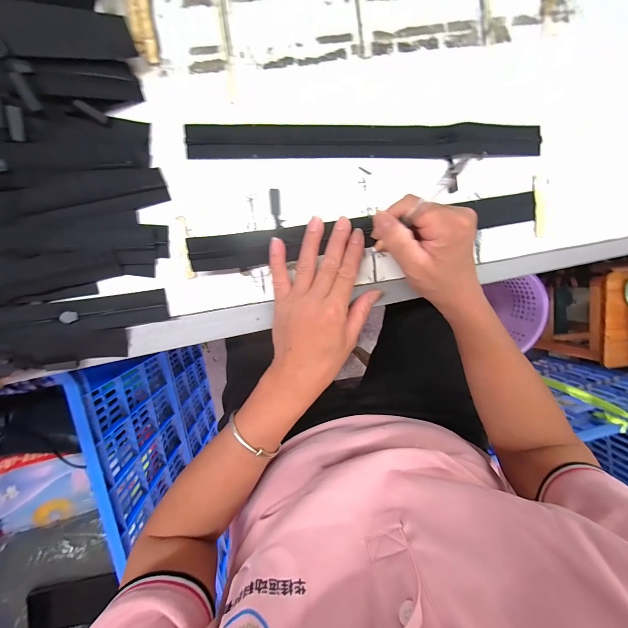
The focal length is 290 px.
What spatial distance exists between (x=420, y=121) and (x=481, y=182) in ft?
0.288

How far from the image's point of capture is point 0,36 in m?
0.205

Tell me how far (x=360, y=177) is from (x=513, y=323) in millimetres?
810

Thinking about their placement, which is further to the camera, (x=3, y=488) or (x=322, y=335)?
(x=3, y=488)

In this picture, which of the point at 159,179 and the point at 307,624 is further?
the point at 159,179

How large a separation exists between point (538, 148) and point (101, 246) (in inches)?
17.31

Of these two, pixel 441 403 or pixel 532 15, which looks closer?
pixel 532 15

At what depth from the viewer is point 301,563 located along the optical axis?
0.199 meters

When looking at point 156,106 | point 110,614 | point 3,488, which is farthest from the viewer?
point 3,488

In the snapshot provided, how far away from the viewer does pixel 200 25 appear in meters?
0.265

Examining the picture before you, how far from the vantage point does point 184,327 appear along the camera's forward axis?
29.9cm

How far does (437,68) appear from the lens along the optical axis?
11.17 inches

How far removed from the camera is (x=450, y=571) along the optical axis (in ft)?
0.620

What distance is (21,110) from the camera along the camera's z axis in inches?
8.75

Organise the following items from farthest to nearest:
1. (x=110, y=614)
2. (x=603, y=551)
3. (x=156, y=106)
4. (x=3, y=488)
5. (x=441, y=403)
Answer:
(x=3, y=488) → (x=441, y=403) → (x=156, y=106) → (x=110, y=614) → (x=603, y=551)

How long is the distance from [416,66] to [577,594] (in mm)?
415

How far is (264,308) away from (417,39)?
0.993 feet

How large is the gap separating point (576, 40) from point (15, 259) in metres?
0.569

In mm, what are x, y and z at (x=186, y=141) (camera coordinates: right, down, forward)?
(-120, -162, 273)

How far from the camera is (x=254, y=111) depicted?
0.276 meters

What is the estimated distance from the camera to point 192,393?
88.1 cm

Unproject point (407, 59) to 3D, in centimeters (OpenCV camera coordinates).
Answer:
(9.0, -24.6, 28.2)

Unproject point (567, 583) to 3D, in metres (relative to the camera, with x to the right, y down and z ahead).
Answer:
(0.144, 0.153, 0.166)
